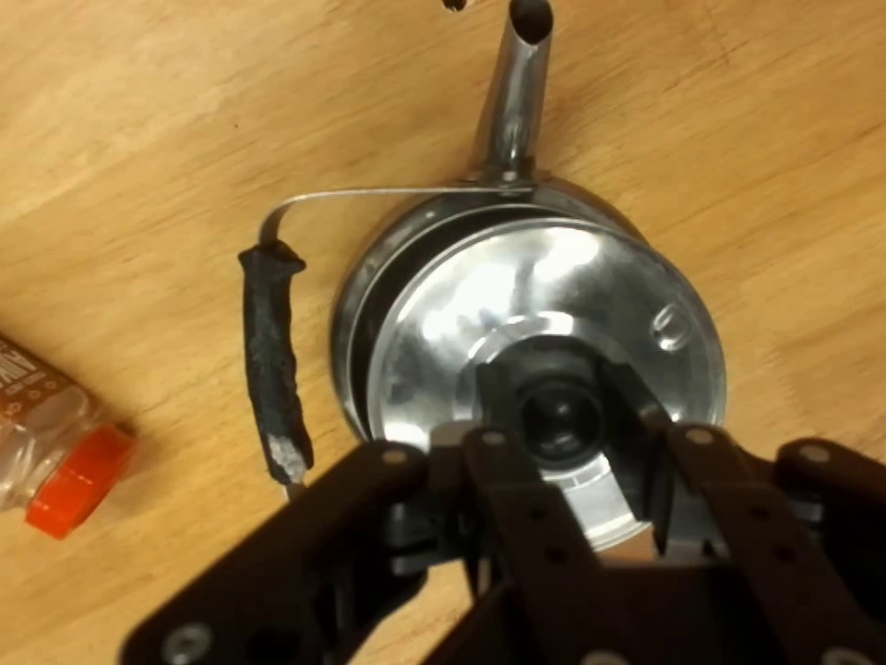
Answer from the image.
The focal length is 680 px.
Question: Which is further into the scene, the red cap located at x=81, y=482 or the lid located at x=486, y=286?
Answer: red cap

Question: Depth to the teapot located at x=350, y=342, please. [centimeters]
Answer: 19.0

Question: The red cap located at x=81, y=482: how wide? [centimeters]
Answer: 1.8

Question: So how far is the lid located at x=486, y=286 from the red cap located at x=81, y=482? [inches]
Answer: 6.4

